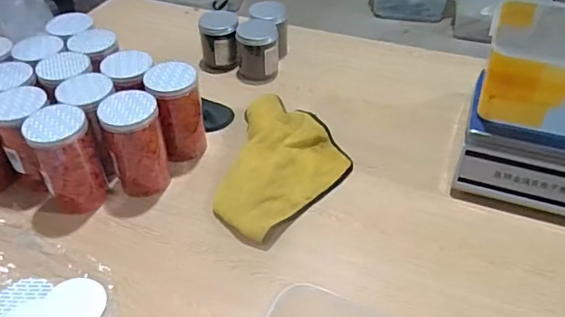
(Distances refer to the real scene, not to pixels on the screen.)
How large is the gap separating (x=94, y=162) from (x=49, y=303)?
20.7 cm

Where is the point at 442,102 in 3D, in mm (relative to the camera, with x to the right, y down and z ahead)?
(305, -107, 934)

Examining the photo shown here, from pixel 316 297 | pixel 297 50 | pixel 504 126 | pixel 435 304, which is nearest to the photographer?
pixel 316 297

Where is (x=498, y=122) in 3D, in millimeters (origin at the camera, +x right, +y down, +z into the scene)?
(318, -53, 719)

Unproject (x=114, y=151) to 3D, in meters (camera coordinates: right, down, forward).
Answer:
(-0.246, -0.011, 0.717)

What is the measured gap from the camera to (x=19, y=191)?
31.37 inches

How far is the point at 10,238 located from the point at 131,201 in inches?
6.82

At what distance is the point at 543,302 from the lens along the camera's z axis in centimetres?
65.0

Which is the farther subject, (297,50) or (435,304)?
(297,50)

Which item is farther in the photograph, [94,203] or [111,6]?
[111,6]

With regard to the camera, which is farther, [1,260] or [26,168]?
[26,168]

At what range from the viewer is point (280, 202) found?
74.3 centimetres

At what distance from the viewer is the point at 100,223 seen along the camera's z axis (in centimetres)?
73.7

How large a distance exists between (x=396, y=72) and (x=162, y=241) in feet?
1.915

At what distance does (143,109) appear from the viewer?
69.9cm

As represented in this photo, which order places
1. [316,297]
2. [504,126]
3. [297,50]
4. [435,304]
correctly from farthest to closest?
[297,50] → [504,126] → [435,304] → [316,297]

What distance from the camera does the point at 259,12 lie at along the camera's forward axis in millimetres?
1039

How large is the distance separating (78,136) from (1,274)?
0.690 feet

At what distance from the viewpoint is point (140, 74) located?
76.7cm

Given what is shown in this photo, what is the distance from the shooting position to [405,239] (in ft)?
2.386

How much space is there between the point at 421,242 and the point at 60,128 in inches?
21.26

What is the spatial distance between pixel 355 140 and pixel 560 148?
0.332m

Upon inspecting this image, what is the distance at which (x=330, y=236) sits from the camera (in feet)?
2.340
